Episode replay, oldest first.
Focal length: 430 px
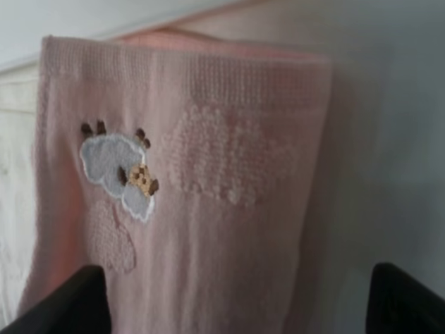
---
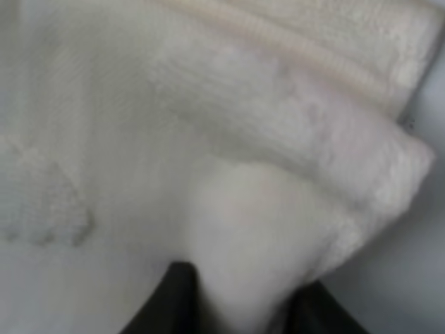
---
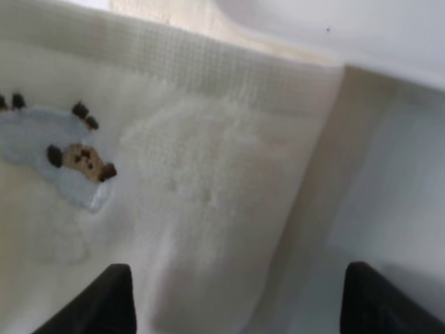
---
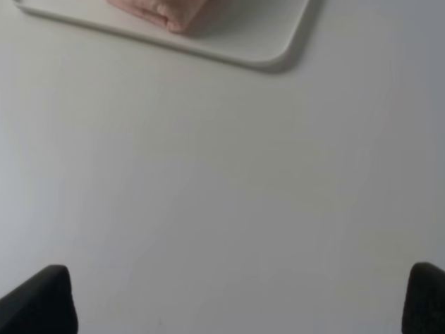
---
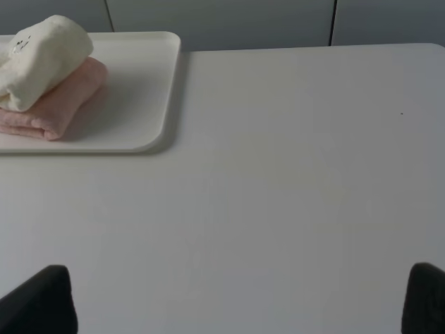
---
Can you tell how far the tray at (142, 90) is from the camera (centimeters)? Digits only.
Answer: 58.1
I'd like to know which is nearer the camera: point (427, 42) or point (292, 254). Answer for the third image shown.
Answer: point (427, 42)
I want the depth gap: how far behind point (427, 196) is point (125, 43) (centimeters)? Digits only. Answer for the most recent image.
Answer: 19.9
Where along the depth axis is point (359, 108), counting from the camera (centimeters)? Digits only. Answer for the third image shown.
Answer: 10.8
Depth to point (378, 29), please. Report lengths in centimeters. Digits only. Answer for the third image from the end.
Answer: 10.4
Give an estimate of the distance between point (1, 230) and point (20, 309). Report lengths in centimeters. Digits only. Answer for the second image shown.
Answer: 2.3
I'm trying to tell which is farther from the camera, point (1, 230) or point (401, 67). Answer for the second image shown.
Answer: point (1, 230)
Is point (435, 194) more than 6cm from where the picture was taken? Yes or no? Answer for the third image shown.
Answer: Yes.
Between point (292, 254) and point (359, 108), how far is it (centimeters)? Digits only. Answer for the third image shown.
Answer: 4.6
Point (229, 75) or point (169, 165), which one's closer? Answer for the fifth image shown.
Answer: point (169, 165)
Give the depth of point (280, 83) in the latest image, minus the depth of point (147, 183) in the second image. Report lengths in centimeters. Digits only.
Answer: 46.9
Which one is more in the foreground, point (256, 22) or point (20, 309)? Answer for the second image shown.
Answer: point (256, 22)
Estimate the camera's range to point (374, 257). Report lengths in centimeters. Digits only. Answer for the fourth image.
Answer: 36.2
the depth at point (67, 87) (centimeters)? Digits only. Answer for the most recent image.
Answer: 53.7
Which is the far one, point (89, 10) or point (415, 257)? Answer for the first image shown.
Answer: point (89, 10)
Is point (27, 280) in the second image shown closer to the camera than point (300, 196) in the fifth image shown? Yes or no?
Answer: Yes.
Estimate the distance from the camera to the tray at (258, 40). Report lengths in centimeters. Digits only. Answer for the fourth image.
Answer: 48.2
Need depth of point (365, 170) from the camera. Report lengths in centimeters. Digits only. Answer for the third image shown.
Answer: 10.8
